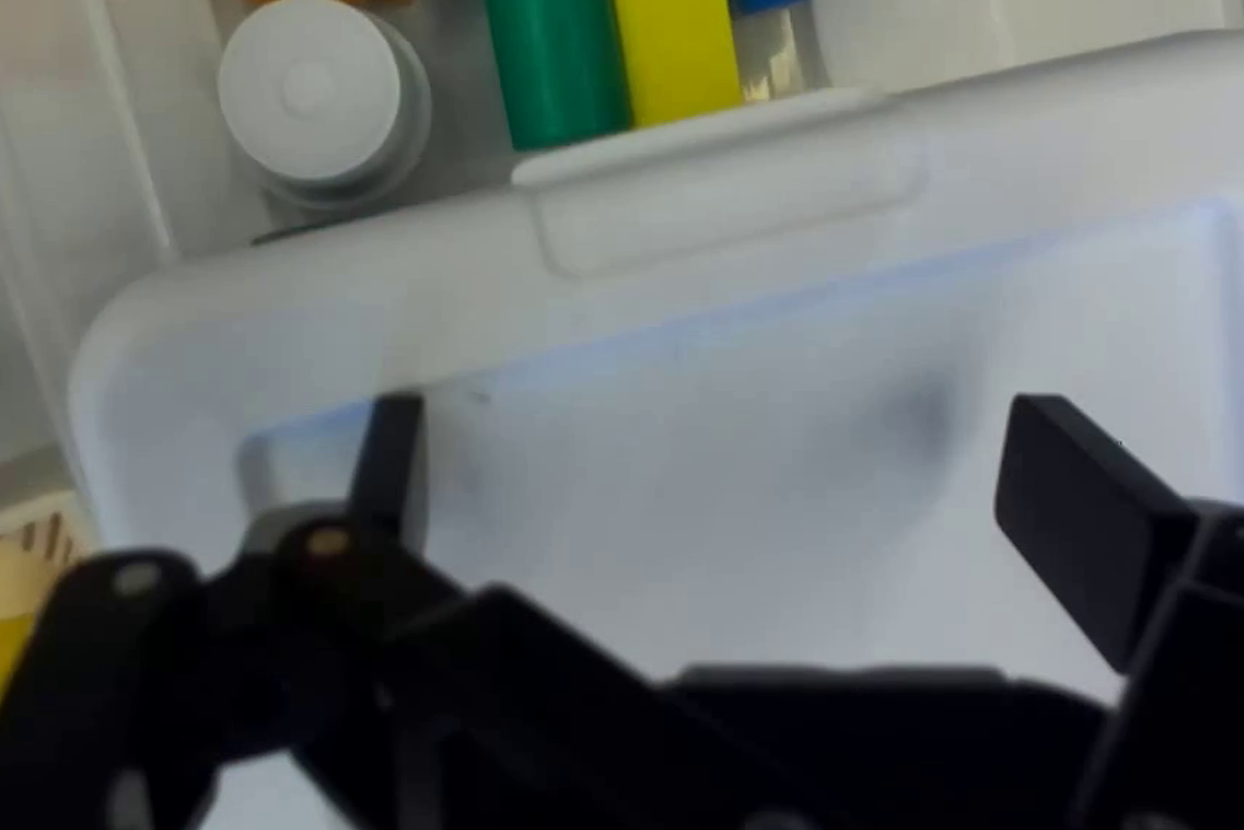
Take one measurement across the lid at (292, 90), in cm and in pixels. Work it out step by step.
Actual span ~ 3.5 cm
Edge pixels: (219, 90), (401, 90)
Span in the image = 401 - 219 = 182 px
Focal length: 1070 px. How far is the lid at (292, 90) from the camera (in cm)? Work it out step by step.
Distance from the camera = focal length * actual span / span in the image = 1070 * 3.5 / 182 = 20.6 cm
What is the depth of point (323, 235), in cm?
15.5
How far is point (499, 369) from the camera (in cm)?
15.6
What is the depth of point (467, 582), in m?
0.164
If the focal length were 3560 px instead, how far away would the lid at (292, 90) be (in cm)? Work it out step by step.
Distance from the camera = focal length * actual span / span in the image = 3560 * 3.5 / 182 = 68.5 cm
